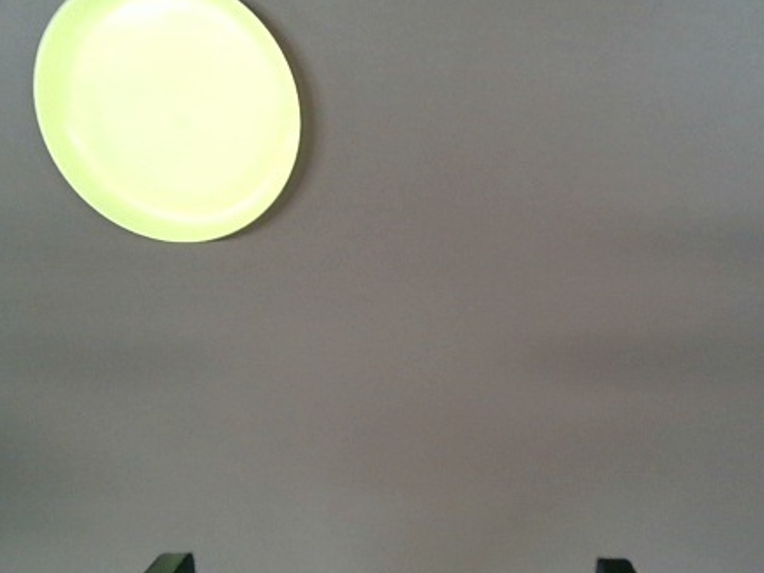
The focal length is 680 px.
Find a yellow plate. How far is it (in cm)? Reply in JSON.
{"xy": [165, 88], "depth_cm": 48.1}
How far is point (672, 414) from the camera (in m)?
0.59
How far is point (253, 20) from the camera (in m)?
0.46
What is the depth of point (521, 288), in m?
0.55
